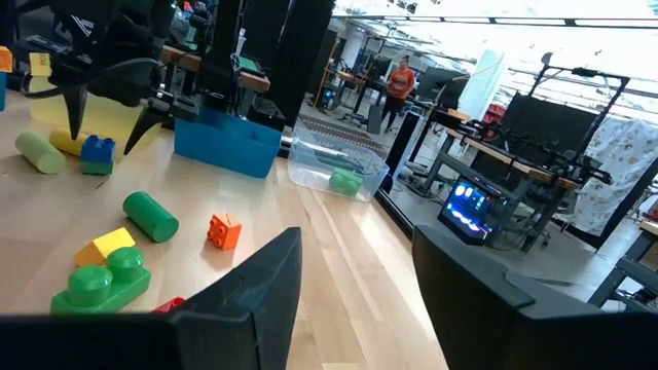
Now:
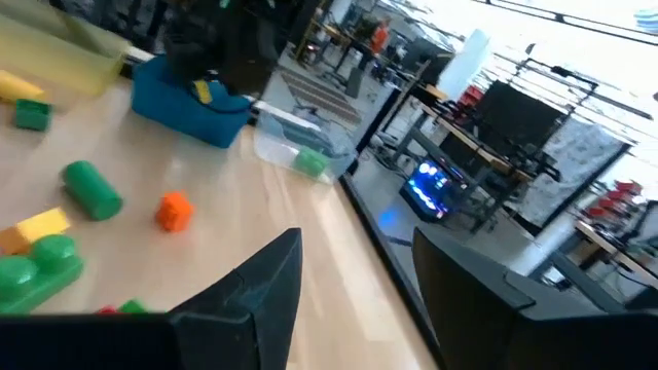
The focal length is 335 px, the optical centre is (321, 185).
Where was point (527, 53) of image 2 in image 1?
[544, 62]
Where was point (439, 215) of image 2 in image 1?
[484, 236]
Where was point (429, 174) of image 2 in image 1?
[465, 195]
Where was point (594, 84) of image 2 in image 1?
[625, 78]
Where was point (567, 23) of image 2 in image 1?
[580, 25]
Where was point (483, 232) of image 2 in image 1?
[537, 249]
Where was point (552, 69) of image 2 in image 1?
[573, 71]
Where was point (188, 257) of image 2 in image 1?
hidden
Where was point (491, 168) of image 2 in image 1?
[531, 179]
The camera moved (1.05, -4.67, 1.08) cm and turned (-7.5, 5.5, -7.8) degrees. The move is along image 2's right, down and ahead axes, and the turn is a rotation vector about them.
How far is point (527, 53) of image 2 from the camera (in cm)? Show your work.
In image 1: (544, 62)
Lens distortion: small
Without the rotation = (544, 62) rotated by (7.5, -5.5, 7.8) degrees = (527, 49)
Parallax in y = 49 - 53 = -4 px, too small to triangulate
Estimated depth ≈ 410.5 cm
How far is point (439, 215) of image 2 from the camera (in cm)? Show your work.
In image 1: (484, 236)
Lens distortion: small
Without the rotation = (484, 236) rotated by (7.5, -5.5, 7.8) degrees = (439, 209)
Parallax in y = 209 - 215 = -6 px, too small to triangulate
Estimated depth ≈ 344.1 cm
